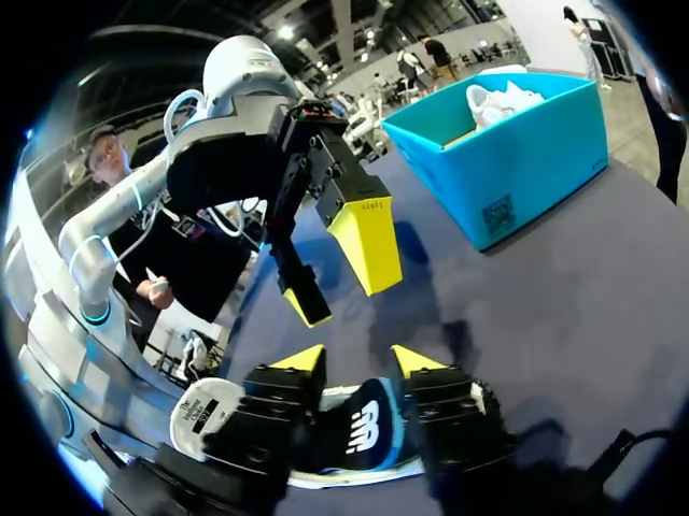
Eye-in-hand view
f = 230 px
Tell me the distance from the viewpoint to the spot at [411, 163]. approximately 41.3cm
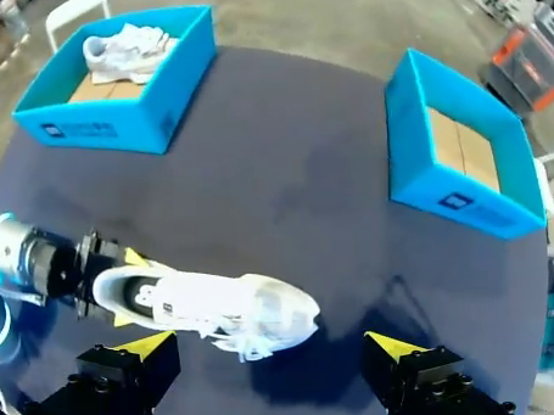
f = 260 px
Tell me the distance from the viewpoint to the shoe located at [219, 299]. approximately 26.7cm
